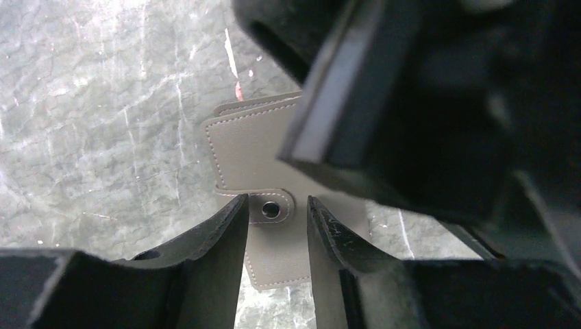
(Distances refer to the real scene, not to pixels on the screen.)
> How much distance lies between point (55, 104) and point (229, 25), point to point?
about 10.8 centimetres
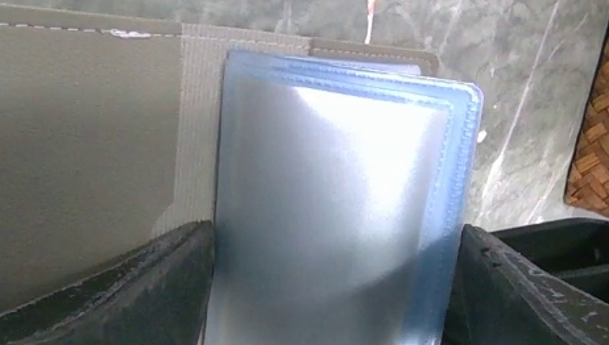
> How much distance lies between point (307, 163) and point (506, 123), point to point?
about 16.3 centimetres
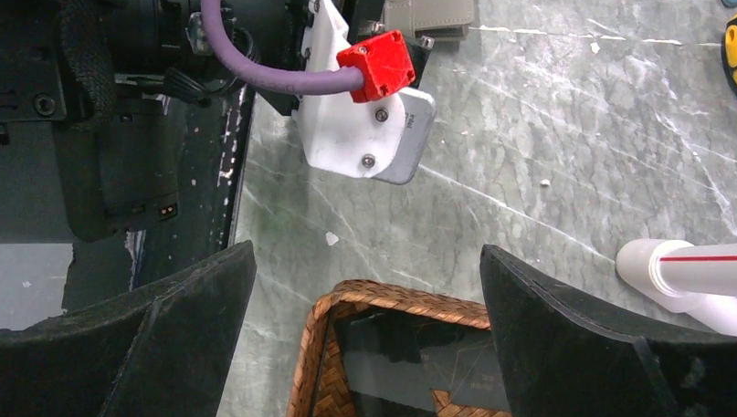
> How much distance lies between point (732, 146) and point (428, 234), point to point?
about 22.8 centimetres
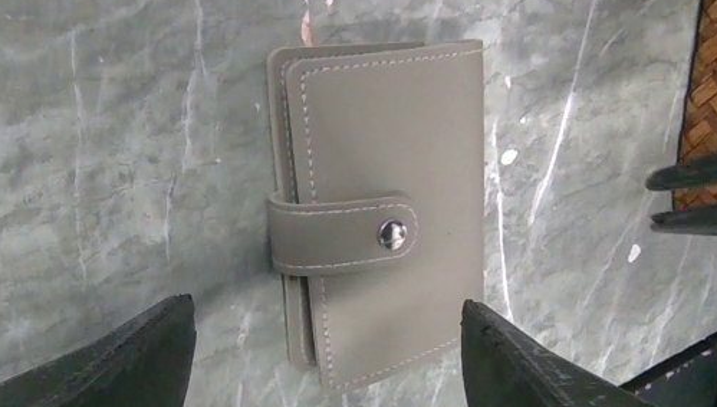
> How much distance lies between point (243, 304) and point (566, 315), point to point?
about 16.2 centimetres
